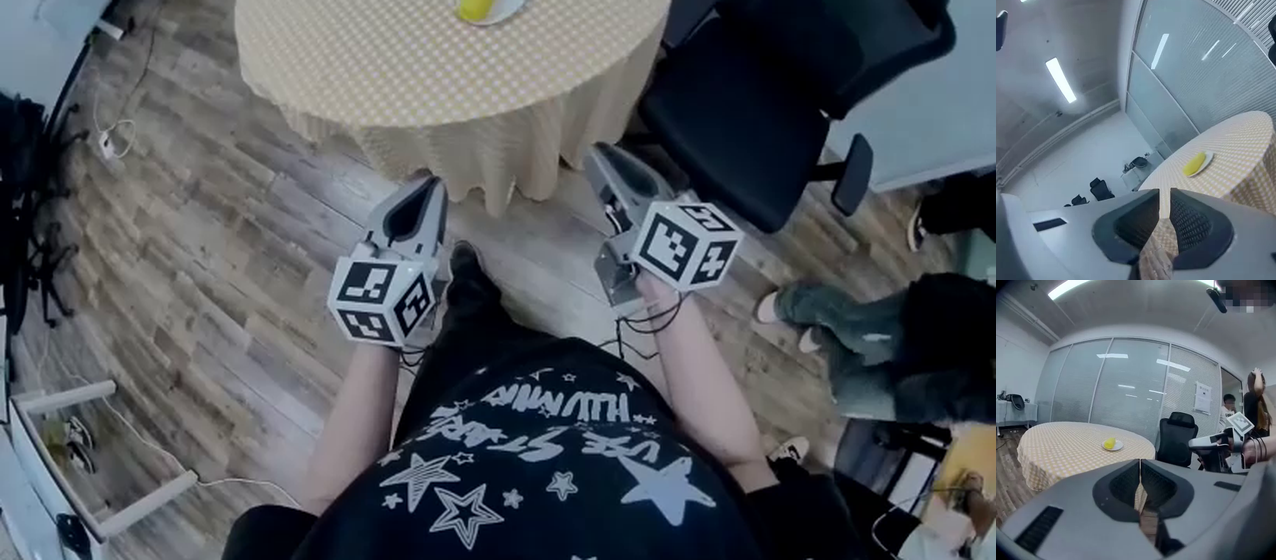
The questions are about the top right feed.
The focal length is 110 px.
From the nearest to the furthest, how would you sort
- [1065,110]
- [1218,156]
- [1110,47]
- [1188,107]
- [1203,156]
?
[1218,156] < [1203,156] < [1188,107] < [1110,47] < [1065,110]

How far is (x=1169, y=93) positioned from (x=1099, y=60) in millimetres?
2118

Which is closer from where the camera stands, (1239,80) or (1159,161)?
(1239,80)

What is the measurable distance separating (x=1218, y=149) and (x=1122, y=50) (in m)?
2.10

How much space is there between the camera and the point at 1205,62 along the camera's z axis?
25.95 inches

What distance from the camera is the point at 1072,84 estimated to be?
2485mm

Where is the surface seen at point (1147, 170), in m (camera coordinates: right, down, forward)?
(0.262, 0.788, 2.695)

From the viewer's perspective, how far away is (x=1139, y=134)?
10.651ft

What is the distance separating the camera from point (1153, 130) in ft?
7.65

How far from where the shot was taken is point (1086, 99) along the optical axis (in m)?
2.86

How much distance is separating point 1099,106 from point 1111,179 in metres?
2.16

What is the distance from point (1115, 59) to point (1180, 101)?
1.78 metres

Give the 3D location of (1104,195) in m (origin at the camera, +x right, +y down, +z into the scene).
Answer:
(-0.873, 1.425, 2.730)

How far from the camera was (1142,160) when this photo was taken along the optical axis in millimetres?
2705

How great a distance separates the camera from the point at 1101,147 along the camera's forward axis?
10.458 ft

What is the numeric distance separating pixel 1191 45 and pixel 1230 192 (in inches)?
43.61

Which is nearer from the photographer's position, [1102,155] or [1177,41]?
[1177,41]

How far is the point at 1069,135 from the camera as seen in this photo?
324.2 cm

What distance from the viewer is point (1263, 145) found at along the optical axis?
170mm

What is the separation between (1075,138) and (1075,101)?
1.09m

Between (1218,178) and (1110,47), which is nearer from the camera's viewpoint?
(1218,178)

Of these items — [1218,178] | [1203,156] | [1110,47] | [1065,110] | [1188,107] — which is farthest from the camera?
[1065,110]

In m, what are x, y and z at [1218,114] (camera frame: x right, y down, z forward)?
(0.788, -0.251, 0.833)
